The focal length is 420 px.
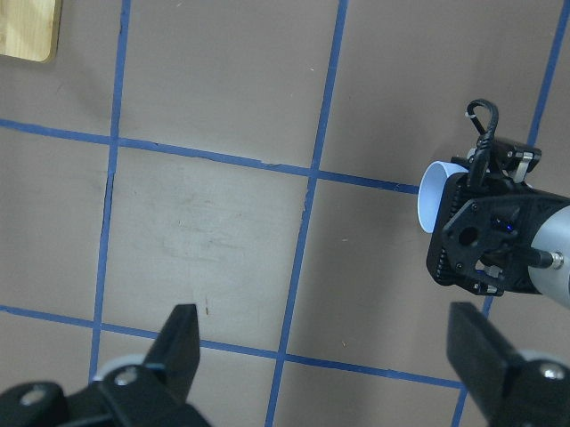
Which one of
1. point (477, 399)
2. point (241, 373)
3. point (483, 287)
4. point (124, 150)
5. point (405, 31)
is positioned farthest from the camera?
point (241, 373)

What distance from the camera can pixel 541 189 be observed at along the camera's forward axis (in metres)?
0.481

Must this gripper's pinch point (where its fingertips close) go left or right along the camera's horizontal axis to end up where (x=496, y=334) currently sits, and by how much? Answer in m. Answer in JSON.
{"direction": "right", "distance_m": 0.047}

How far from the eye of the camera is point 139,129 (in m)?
0.485

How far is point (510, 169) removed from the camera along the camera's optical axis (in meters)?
0.347

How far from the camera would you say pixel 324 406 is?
0.538m

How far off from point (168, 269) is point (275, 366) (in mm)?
183

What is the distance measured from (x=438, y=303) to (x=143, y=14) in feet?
1.580

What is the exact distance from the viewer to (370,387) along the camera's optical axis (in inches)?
20.94

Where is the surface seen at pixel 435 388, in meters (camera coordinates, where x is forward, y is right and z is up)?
(0.530, 0.182, -0.225)

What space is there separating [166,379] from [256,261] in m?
0.398

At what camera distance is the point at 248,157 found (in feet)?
1.598

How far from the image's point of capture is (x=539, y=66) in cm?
46.1

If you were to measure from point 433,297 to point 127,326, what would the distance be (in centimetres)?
38.3

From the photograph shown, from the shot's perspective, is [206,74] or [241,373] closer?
[206,74]

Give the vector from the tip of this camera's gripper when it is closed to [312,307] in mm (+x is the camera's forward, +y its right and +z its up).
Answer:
(357, 13, -79)

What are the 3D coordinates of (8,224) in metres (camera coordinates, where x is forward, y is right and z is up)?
(0.509, -0.348, -0.015)

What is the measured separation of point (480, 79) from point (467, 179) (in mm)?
199

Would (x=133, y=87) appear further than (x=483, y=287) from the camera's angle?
Yes

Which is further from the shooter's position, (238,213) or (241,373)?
(241,373)

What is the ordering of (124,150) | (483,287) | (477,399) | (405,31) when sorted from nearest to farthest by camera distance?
(477,399), (483,287), (405,31), (124,150)

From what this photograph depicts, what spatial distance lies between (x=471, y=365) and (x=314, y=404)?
461 millimetres

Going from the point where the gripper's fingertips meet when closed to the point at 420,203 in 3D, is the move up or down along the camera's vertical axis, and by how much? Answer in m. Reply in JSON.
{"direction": "up", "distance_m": 0.049}

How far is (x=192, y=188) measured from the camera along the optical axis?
49.5cm

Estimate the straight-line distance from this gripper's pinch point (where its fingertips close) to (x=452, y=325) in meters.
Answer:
0.047

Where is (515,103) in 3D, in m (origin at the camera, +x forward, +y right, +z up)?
(0.468, 0.251, 0.122)

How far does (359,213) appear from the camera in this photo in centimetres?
49.4
